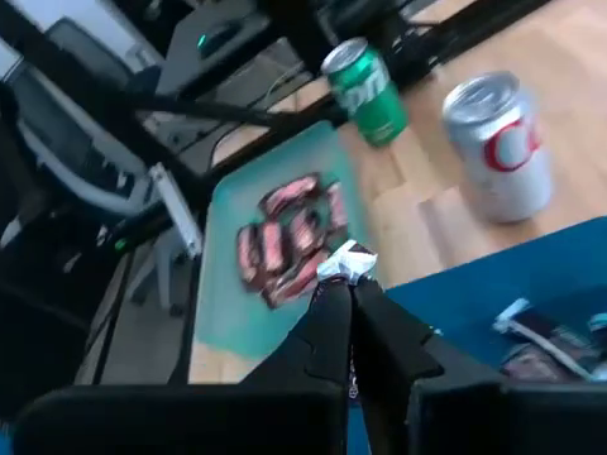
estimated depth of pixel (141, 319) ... 2155 mm.
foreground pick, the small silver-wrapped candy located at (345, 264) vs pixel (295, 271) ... The small silver-wrapped candy located at (345, 264).
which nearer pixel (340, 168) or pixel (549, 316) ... Pixel (549, 316).
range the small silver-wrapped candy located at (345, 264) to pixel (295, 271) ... 330 mm.
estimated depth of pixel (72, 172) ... 1626 mm.
